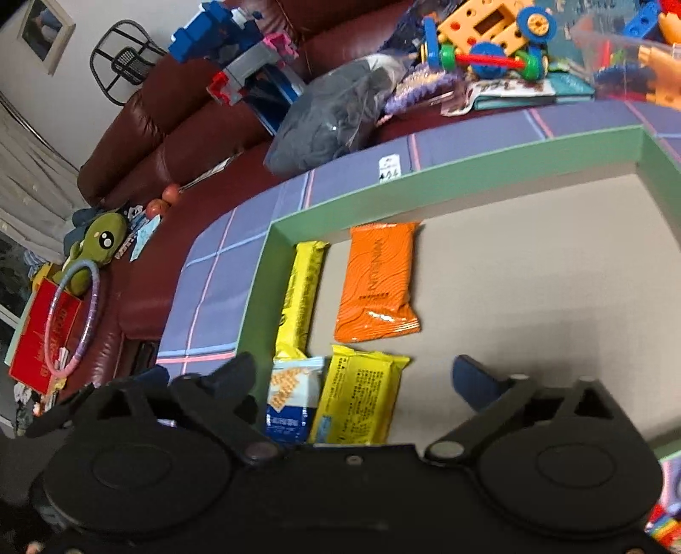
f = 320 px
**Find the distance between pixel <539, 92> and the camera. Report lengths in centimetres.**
36.2 centimetres

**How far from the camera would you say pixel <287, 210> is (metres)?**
0.425 metres

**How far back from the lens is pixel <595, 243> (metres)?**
0.198 metres

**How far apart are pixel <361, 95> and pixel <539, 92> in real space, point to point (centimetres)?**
28.6 centimetres

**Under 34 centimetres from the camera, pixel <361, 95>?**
No

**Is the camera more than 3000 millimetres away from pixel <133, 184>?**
No

